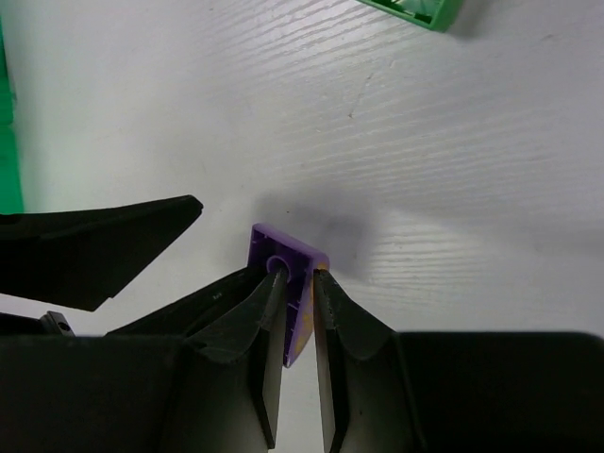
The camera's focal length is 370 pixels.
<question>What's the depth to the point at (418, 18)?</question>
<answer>119 millimeters.</answer>
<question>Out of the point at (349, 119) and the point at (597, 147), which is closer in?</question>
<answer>The point at (597, 147).</answer>
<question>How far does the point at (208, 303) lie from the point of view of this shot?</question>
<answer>137 millimeters.</answer>
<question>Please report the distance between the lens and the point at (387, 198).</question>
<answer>169 millimeters.</answer>
